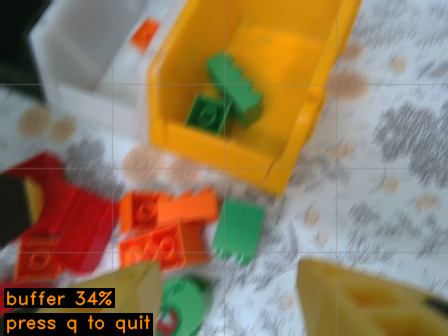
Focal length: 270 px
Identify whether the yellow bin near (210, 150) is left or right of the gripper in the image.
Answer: Left.
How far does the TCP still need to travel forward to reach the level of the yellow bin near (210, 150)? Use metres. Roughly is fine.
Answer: 0.13 metres.
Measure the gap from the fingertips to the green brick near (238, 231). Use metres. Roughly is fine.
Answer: 0.11 metres.
